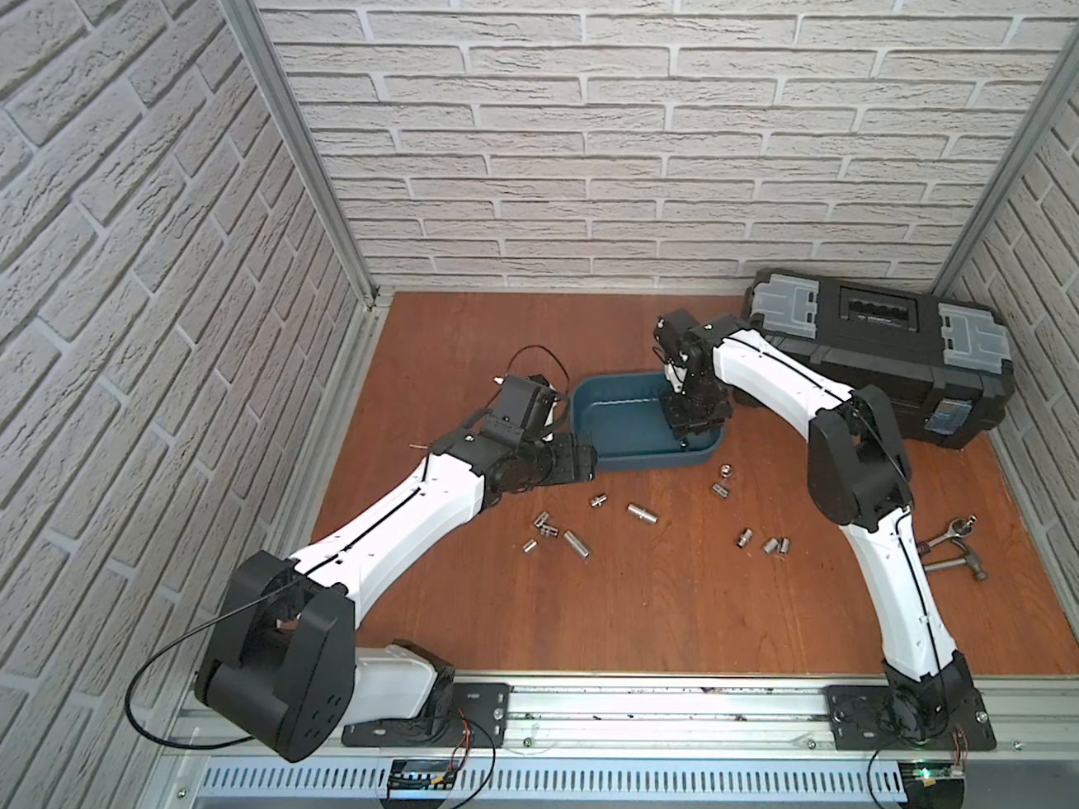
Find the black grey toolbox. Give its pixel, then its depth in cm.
(928, 350), 91.2 cm
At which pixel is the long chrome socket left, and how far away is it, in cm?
(573, 540), 89.2 cm
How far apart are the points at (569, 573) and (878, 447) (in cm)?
48.0
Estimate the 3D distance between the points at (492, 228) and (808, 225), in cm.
60.7
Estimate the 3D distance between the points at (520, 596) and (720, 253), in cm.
72.9
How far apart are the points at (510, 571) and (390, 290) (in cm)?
67.5
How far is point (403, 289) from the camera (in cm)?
126.6
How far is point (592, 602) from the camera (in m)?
0.85
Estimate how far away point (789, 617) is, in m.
0.84
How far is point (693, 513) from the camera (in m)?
0.94
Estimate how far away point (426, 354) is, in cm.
113.0
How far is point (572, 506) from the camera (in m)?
0.94
